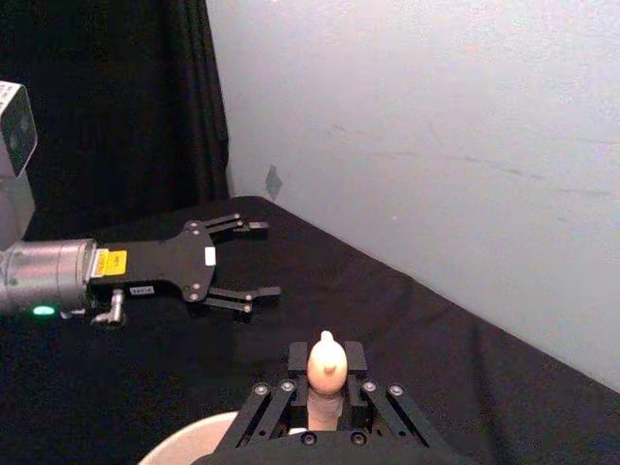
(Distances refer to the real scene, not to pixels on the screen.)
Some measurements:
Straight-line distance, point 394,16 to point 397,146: 0.149m.
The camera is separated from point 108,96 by 0.787m.
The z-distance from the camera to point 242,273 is 0.555m.
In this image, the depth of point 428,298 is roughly 0.475m.
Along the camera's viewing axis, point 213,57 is 0.841m out.
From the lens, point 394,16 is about 0.438m away.
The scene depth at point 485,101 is 0.377m.
